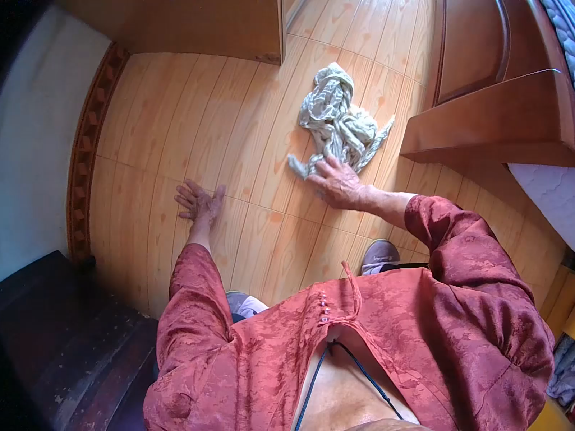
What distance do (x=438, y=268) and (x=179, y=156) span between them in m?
0.645

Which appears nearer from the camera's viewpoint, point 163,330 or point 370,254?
point 163,330

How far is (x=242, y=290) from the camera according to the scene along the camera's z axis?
2.029 feet

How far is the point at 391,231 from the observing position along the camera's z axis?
580 millimetres

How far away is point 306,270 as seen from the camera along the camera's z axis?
0.604 meters

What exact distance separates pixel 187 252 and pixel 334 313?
292 mm

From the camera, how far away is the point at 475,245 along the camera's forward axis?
0.659 feet

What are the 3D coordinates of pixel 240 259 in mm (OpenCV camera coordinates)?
(-134, 122, 603)

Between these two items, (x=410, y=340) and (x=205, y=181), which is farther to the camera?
(x=205, y=181)

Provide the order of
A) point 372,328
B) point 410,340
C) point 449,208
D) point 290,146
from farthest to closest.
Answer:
point 290,146, point 449,208, point 372,328, point 410,340

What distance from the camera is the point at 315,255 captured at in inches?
23.38

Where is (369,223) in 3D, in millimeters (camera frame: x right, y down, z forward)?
(224, 23, 577)

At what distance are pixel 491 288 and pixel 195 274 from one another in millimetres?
420

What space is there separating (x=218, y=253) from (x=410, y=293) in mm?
509

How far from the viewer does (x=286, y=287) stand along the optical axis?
0.614 m

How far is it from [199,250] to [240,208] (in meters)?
0.203

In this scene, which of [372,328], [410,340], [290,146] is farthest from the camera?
[290,146]

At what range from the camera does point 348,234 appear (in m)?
0.580

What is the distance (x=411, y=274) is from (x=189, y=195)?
55.4cm

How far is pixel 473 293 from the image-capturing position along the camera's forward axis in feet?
0.449

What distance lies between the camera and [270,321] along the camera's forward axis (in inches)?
11.85

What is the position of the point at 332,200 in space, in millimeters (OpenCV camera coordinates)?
(96, -31, 468)

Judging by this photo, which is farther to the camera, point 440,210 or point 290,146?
point 290,146
